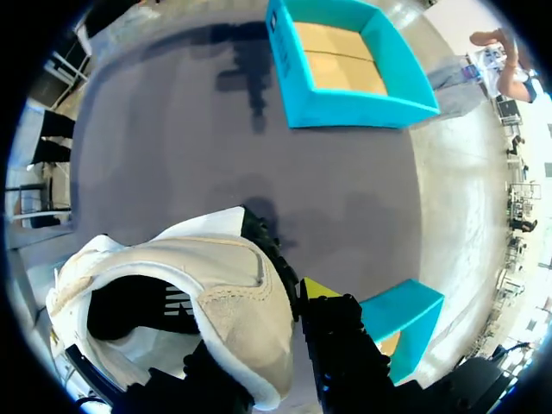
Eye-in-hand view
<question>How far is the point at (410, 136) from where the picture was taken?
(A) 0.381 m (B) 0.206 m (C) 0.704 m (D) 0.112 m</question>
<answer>A</answer>
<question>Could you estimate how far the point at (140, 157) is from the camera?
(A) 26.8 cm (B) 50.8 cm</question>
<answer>A</answer>
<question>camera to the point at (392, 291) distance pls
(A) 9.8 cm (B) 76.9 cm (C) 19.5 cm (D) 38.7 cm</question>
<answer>D</answer>
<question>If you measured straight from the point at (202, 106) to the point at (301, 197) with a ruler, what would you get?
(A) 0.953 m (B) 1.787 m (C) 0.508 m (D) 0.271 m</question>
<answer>D</answer>
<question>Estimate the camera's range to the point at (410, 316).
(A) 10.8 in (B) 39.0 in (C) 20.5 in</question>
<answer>A</answer>
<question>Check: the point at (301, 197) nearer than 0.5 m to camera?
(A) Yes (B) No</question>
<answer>A</answer>
